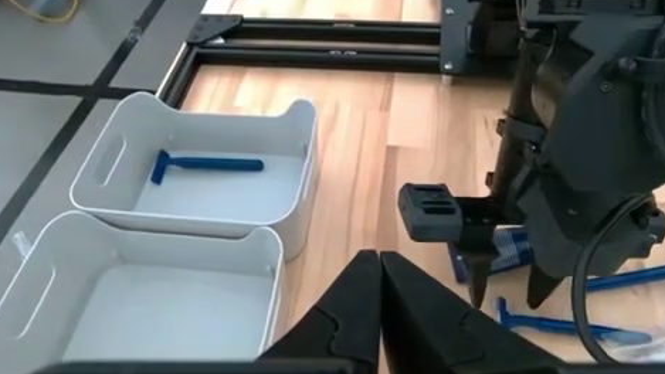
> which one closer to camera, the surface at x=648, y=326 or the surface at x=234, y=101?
surface at x=648, y=326
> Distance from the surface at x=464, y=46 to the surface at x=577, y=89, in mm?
357
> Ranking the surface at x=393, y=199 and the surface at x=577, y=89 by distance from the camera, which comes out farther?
surface at x=393, y=199
